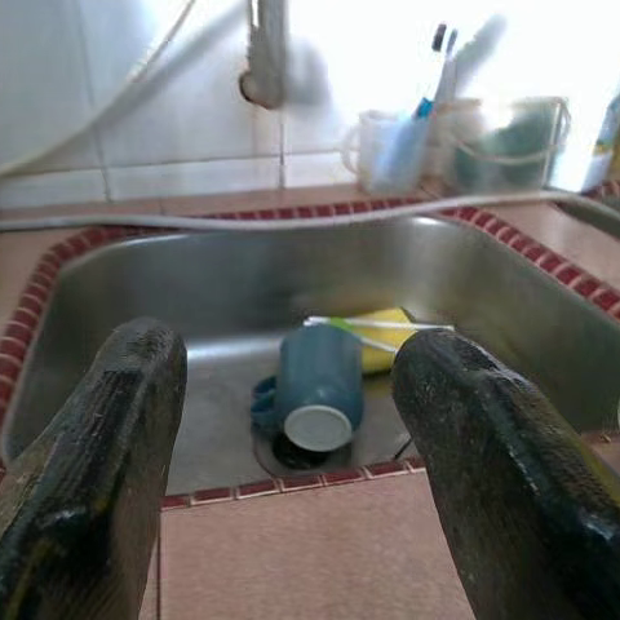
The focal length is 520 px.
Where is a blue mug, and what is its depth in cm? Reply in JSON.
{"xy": [311, 401], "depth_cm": 42.9}
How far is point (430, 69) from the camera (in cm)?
47.7
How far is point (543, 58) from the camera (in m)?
0.531
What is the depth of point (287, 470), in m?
0.439
